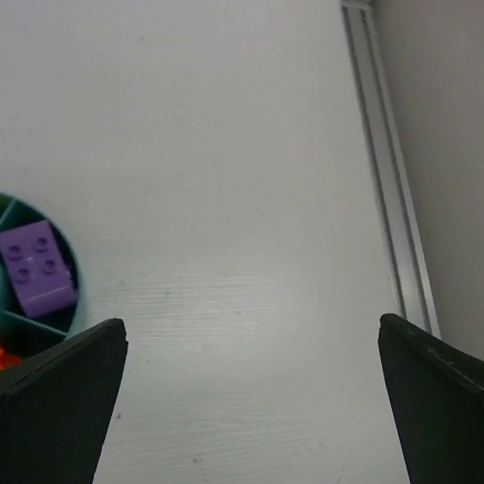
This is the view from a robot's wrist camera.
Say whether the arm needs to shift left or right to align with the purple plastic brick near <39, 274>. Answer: left
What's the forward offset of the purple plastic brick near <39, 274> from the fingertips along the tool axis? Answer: approx. 9.4 centimetres
